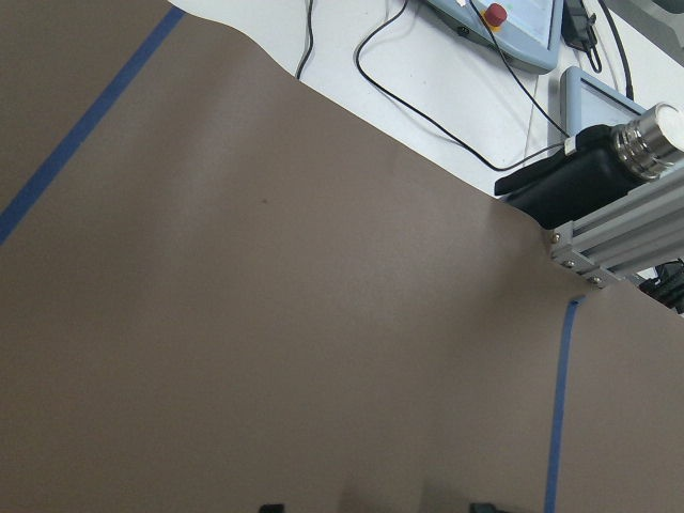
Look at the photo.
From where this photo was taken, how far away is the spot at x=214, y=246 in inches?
12.6
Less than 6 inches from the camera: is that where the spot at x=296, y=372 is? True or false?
False.
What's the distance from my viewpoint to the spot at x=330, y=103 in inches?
15.9
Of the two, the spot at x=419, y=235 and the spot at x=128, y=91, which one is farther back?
spot at x=419, y=235
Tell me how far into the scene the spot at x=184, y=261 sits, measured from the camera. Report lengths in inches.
12.1
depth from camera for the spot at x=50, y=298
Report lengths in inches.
10.6
